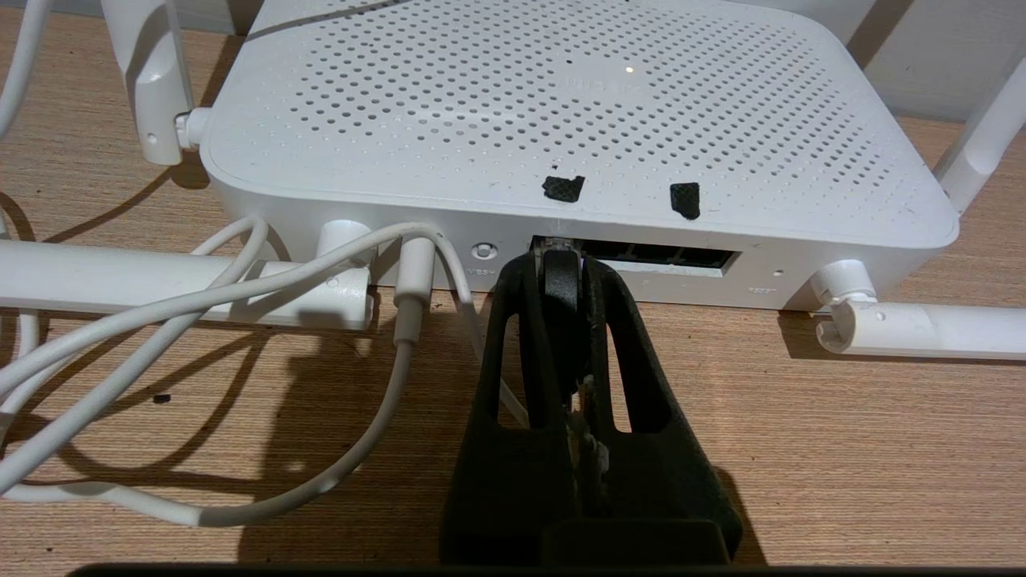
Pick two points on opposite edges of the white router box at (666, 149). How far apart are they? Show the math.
Physical size ≈ 20.2 cm
Opposite edges: (207, 122), (925, 165)
Size in pixels = √((925 - 207)² + (165 - 122)²) = 719 px
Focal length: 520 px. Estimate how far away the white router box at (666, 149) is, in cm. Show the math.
Distance = focal length × physical size / size in pixels = 520 × 20.2 / 719 = 14.6 cm
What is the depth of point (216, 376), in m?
0.125
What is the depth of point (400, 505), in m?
0.115
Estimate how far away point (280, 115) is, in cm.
12.8
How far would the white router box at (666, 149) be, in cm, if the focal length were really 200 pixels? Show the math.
Distance = focal length × physical size / size in pixels = 200 × 20.2 / 719 = 5.6 cm
